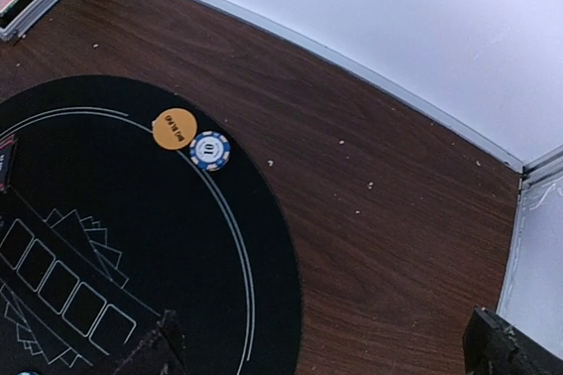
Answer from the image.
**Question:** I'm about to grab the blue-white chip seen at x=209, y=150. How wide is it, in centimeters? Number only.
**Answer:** 4.1

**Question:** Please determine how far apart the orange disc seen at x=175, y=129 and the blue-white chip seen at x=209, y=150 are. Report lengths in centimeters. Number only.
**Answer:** 5.1

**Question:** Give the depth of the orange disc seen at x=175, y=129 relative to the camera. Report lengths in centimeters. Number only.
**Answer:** 33.4

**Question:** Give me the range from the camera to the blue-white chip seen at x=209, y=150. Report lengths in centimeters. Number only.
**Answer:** 32.1

